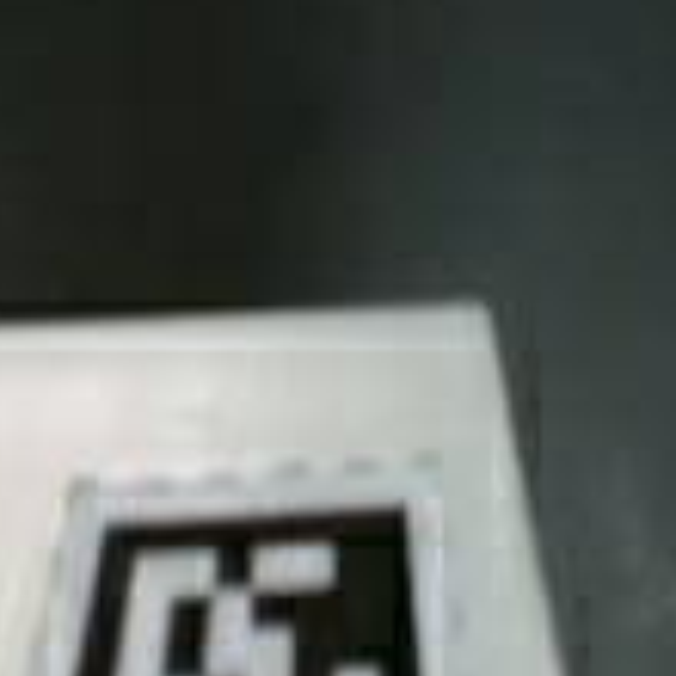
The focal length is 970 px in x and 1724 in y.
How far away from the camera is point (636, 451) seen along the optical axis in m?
0.142

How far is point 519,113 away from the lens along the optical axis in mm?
130

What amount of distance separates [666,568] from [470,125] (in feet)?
0.167

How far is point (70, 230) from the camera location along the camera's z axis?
0.133m

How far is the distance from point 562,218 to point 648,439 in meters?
0.024

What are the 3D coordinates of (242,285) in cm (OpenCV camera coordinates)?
(-1.3, -0.4, 13.5)

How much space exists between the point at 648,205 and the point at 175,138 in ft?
0.213

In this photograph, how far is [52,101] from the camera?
129 millimetres

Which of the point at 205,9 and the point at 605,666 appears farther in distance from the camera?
the point at 605,666

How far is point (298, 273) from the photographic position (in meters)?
0.134

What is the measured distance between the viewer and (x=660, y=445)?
14.2cm

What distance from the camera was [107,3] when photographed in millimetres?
126

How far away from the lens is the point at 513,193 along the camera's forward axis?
5.23 inches

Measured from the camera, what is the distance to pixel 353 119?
5.12 inches

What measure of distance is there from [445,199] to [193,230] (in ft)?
0.114

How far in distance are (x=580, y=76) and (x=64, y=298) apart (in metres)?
0.073

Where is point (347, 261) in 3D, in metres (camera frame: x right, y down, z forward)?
(0.001, -0.006, 0.135)

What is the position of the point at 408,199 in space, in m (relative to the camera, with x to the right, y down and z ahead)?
(0.010, -0.011, 0.133)
